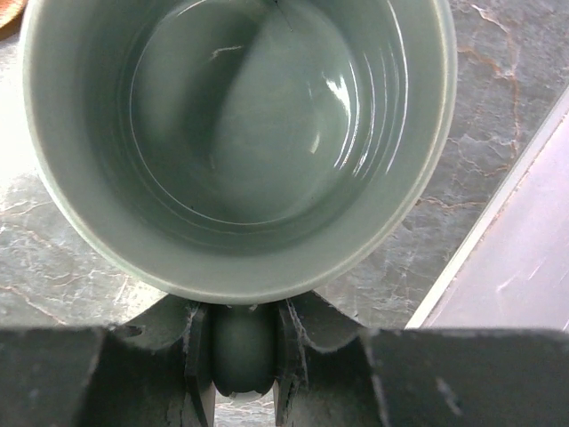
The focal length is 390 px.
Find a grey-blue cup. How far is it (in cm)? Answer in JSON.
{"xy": [238, 119], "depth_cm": 15.2}
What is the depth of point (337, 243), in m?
0.102
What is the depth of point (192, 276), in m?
0.094
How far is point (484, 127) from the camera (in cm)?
20.7
